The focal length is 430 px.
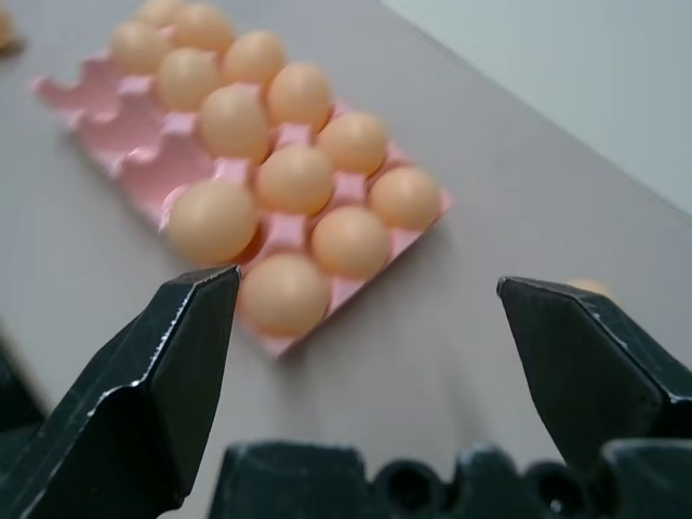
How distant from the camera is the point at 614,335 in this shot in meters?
0.07

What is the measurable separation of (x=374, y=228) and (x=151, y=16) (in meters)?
0.23

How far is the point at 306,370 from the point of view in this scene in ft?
0.69

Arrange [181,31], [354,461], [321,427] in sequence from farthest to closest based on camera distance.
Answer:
[181,31], [321,427], [354,461]

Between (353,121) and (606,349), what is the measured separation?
0.20 metres

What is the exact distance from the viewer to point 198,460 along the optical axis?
72 millimetres

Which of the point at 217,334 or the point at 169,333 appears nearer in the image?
the point at 169,333

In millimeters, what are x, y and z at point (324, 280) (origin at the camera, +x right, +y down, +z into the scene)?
(-7, 11, 199)

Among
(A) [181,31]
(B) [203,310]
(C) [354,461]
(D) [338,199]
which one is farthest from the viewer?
(A) [181,31]

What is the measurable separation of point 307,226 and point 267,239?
0.074 ft

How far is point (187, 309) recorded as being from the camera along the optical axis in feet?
0.23

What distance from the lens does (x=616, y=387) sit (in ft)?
0.21

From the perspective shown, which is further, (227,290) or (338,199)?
(338,199)

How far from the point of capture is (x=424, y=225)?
0.23m

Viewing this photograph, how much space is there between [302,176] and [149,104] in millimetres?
113

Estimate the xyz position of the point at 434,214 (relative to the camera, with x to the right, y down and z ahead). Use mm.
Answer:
(51, -23, 235)

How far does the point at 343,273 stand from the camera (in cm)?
21.0

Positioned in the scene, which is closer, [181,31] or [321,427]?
[321,427]

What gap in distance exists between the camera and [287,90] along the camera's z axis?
25.5 cm

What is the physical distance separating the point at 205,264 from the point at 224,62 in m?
0.15

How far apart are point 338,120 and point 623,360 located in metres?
0.21

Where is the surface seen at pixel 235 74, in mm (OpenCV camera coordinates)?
(-67, -116, 270)

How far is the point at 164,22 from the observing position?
300 mm
